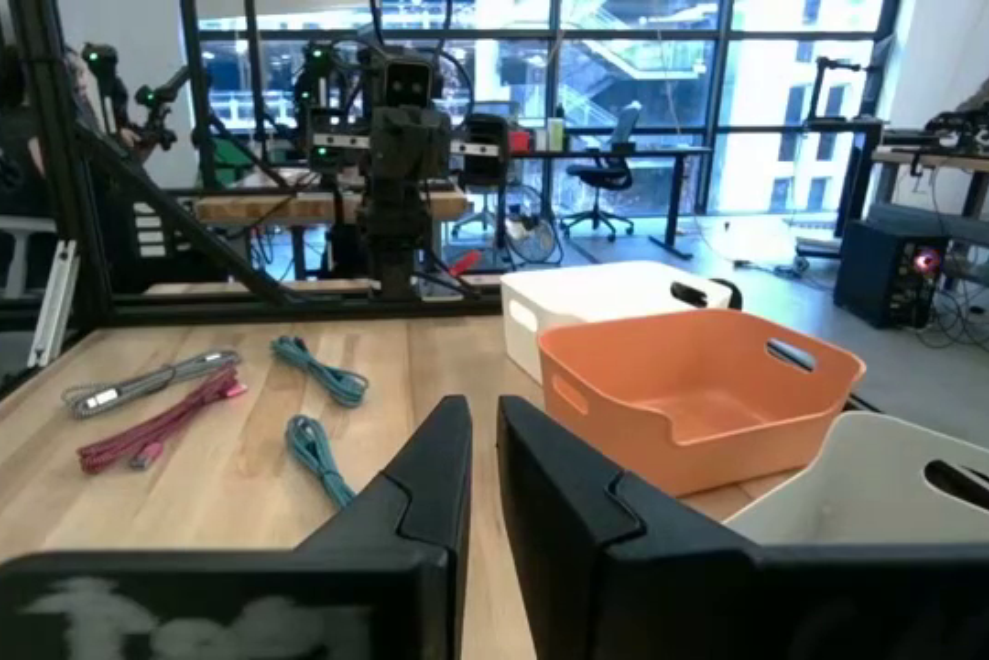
(1) In the photo, does the small white bin near 863,497 appear to the left of the hand? Reply YES or NO.
Solution: NO
(2) vertical offset of the small white bin near 863,497 from the tool axis in the gripper's frame?
Solution: down 15.3 cm
(3) With 30 cm more along my pointing direction, would I still be short of the small white bin near 863,497? Reply YES or NO.
Solution: NO
